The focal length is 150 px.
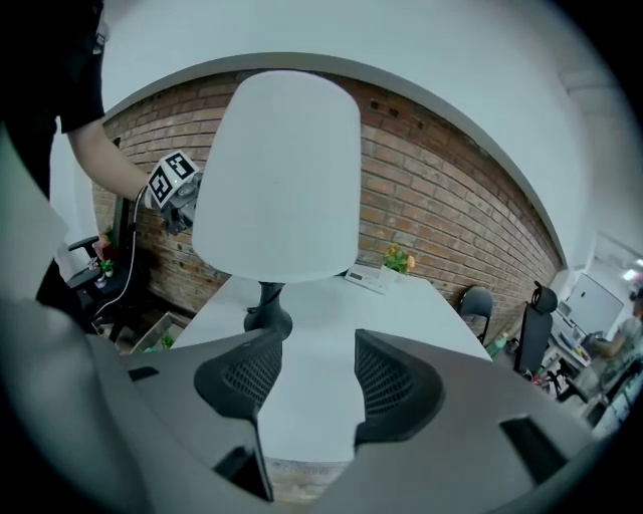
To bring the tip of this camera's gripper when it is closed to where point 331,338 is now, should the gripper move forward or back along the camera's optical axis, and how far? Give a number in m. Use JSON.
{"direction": "forward", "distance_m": 0.192}

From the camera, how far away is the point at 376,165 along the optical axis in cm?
49.9

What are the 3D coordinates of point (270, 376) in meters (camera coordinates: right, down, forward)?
(-0.030, 0.073, 0.077)

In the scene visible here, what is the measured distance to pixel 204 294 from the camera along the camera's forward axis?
803 mm

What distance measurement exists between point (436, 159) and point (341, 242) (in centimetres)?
67.9

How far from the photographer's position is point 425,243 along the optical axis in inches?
24.37

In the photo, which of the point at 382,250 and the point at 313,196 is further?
the point at 382,250

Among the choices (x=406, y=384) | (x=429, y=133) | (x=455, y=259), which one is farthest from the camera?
(x=455, y=259)

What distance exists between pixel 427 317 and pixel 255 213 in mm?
554

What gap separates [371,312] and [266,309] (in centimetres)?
28.2

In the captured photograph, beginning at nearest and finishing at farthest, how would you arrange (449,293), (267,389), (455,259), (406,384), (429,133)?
(406,384) → (267,389) → (429,133) → (455,259) → (449,293)

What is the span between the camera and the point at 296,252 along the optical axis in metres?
0.115

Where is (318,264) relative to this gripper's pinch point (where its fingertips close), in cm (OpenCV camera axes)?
(0.6, -4.7, 1.9)

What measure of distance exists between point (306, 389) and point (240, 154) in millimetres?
310

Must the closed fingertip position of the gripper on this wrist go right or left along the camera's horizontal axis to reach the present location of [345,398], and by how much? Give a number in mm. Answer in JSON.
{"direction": "right", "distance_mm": 48}

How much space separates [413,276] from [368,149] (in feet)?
2.011

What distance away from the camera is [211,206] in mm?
111

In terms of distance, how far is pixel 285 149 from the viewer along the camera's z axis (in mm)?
94

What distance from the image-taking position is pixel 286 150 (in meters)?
0.095

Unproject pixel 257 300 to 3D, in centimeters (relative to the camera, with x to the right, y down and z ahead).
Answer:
(-15.1, 10.5, 34.8)

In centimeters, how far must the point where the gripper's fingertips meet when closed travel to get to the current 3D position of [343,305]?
31.4

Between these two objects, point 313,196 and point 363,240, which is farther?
point 363,240

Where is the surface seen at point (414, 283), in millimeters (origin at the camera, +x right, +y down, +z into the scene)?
(423, 117, 613)

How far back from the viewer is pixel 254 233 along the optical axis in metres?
0.107

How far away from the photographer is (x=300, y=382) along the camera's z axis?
0.205 metres

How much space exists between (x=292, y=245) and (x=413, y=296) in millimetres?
571

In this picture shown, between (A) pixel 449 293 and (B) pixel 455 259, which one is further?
(A) pixel 449 293
